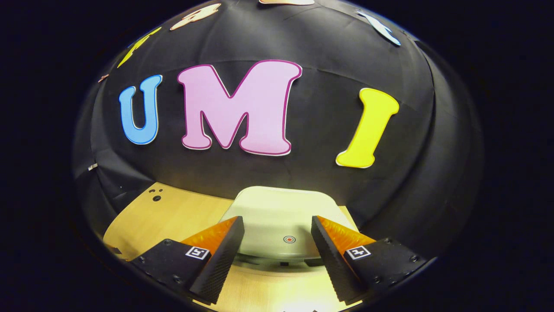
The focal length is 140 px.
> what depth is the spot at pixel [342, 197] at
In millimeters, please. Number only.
535
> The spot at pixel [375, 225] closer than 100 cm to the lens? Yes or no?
yes
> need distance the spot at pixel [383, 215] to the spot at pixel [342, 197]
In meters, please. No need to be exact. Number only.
0.31
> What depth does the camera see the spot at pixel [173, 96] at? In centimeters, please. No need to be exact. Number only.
29
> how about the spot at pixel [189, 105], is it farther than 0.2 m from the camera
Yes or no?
yes
